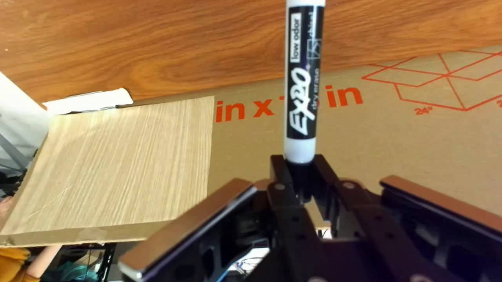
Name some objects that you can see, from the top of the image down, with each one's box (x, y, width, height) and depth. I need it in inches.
light wood panel: [0, 0, 502, 103]; 11.8 in
flat cardboard box: [0, 46, 502, 200]; 10.4 in
white paper piece: [0, 72, 51, 103]; 63.0 in
white paper piece: [42, 88, 91, 27]; 14.2 in
light wood panel: [1, 96, 213, 139]; 12.2 in

